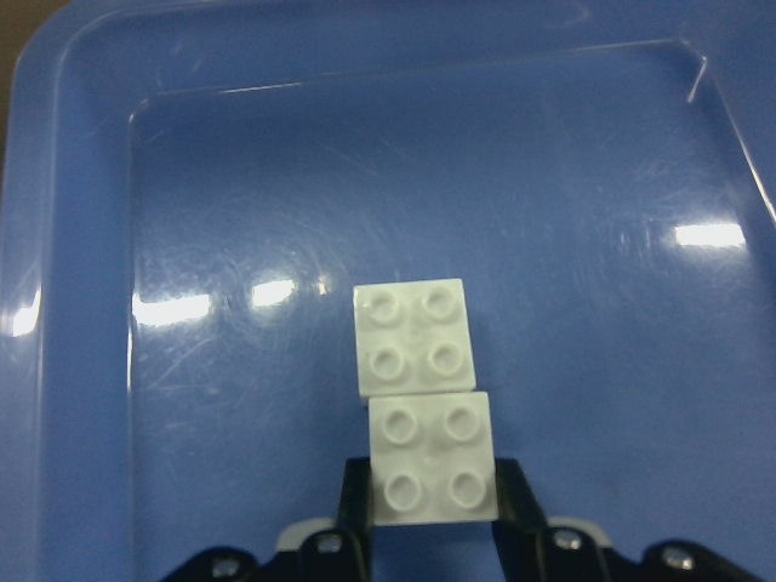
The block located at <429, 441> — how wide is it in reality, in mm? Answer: About 31 mm, judging by the image.
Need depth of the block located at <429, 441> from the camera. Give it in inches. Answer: Estimated at 5.6 in.
